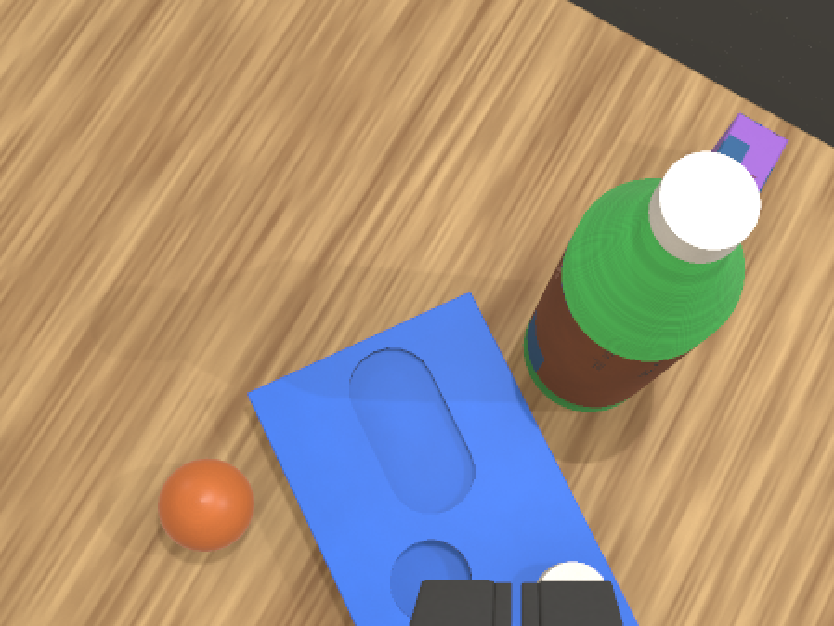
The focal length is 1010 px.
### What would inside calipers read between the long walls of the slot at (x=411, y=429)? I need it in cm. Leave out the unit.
3.8

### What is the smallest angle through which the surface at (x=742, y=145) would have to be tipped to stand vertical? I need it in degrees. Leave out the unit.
90

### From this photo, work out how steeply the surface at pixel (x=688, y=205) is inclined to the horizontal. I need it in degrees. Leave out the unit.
0

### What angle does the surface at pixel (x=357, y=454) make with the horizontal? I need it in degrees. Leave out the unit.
0

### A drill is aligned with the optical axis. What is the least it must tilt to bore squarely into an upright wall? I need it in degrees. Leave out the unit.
75

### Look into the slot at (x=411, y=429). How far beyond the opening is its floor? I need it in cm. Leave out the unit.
0.4

